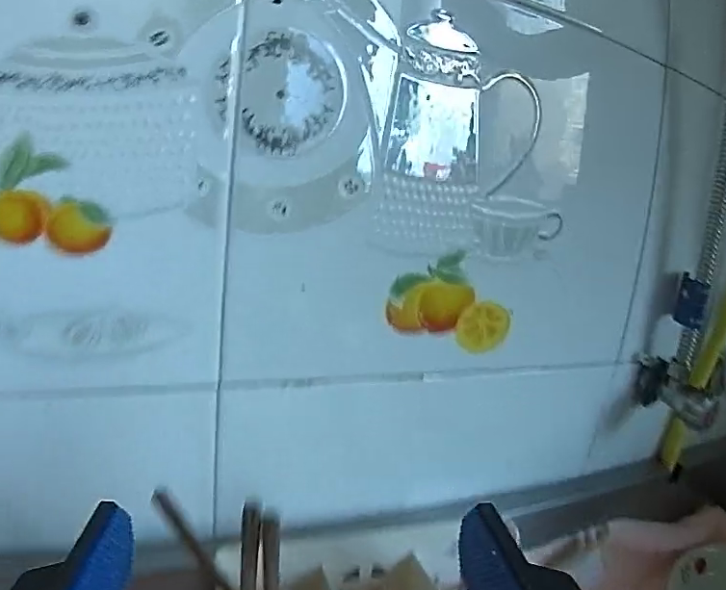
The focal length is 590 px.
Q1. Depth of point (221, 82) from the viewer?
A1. 28.2 cm

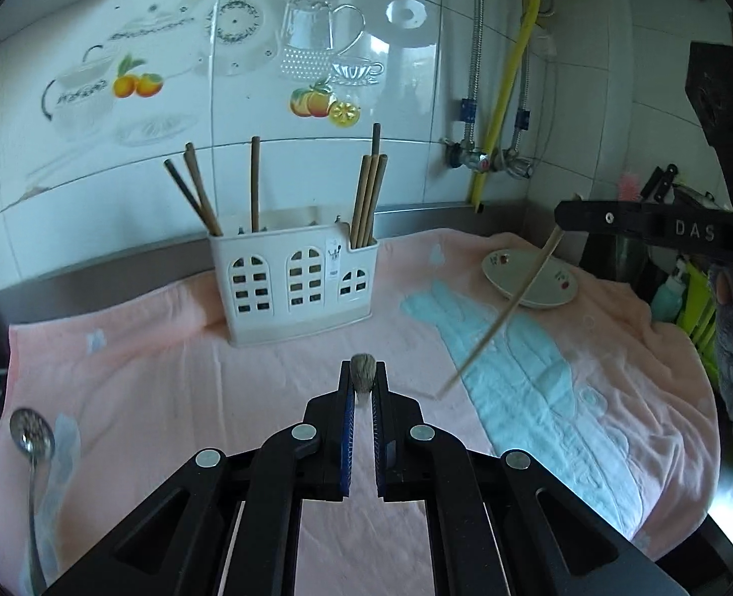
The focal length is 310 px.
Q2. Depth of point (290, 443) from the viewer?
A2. 7.2 cm

